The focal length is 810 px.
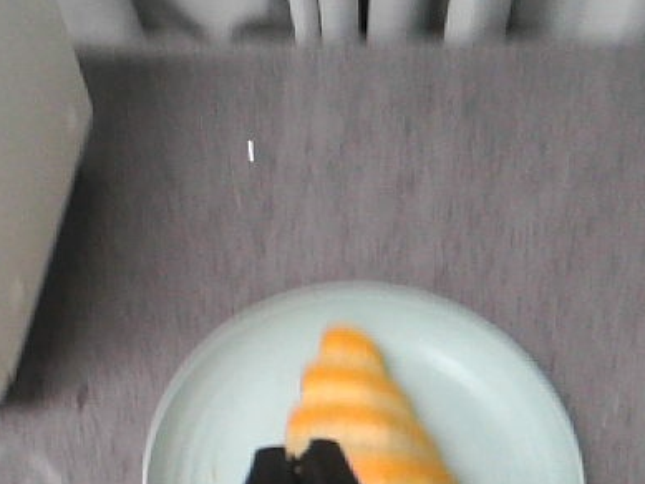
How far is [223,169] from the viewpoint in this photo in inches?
20.43

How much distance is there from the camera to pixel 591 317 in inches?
17.66

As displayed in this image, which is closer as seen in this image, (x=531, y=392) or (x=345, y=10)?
(x=531, y=392)

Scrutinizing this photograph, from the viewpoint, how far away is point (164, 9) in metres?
0.625

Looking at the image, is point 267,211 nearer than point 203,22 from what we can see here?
Yes

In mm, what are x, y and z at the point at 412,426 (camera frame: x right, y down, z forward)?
(42, 87, 379)

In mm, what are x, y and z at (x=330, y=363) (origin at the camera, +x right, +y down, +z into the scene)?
(4, 61, 401)

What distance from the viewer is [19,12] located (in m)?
0.406

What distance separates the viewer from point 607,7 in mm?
586

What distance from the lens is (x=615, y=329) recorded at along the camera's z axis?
44.4 centimetres

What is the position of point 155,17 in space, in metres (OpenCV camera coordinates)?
(-0.129, -0.172, 0.632)

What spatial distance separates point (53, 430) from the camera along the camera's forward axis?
412 mm

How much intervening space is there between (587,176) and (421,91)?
0.410ft

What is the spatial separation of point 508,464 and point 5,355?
25.2 cm

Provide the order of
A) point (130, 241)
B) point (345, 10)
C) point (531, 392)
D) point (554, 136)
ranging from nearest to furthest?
point (531, 392) → point (130, 241) → point (554, 136) → point (345, 10)

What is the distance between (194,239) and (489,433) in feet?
0.670

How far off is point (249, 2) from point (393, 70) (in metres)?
0.120

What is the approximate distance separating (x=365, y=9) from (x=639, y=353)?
31.6cm

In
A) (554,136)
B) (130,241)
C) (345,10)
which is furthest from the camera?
(345,10)

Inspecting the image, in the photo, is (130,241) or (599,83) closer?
(130,241)

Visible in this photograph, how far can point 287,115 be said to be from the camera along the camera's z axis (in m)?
0.548

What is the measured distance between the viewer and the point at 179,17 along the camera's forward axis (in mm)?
627

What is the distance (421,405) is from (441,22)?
31.3 cm
